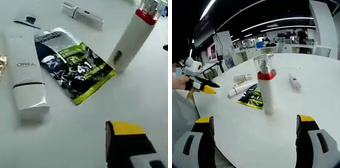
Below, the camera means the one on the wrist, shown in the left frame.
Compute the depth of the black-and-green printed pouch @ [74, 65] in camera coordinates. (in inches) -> 10.5 inches from the camera.
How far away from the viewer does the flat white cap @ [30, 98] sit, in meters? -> 0.170 meters from the camera.
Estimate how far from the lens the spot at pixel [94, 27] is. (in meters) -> It's 0.397 meters away.
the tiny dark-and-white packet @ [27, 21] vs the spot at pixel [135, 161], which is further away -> That would be the tiny dark-and-white packet @ [27, 21].
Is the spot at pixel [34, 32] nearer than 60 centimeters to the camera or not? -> Yes.
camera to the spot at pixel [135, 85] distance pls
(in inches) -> Close to 12.3 inches.
